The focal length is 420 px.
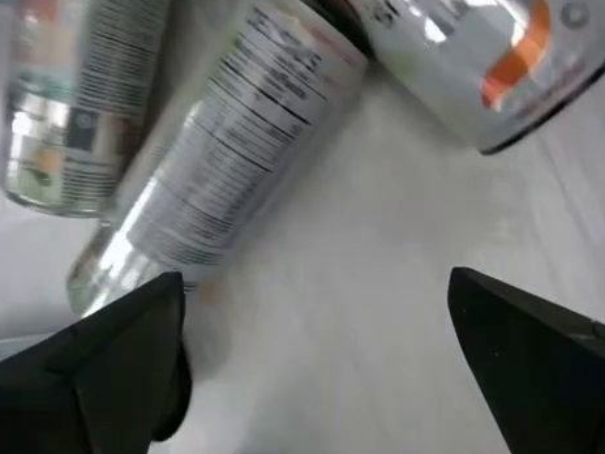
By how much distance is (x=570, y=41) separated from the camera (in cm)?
11.4

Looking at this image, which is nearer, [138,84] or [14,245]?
[138,84]

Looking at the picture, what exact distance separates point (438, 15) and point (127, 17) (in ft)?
0.362

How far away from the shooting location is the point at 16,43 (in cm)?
15.8

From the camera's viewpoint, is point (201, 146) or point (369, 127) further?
point (369, 127)

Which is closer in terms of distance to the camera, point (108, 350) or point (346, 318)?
point (108, 350)

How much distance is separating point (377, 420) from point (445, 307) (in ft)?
0.225

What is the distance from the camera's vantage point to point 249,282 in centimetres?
21.7

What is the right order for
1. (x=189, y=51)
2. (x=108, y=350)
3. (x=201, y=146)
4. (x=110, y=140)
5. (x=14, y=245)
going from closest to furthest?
(x=108, y=350)
(x=201, y=146)
(x=110, y=140)
(x=189, y=51)
(x=14, y=245)

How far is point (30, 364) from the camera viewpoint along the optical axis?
59mm

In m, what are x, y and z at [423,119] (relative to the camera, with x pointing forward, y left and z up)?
(0.184, -0.052, 0.046)

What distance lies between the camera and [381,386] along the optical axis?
0.691 feet

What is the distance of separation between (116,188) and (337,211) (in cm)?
10.0

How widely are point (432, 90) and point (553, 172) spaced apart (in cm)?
7.7

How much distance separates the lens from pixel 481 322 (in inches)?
3.67

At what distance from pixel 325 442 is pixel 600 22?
8.27 inches

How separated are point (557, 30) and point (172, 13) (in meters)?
0.165

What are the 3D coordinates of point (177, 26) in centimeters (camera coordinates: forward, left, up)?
(20.2, 6.1, 9.8)

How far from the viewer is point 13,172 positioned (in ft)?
0.559

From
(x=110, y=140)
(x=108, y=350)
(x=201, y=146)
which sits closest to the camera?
(x=108, y=350)

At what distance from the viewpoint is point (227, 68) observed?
142 mm

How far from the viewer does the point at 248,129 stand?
5.66 inches

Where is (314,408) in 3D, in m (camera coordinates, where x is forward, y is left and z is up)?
(0.221, -0.006, -0.095)
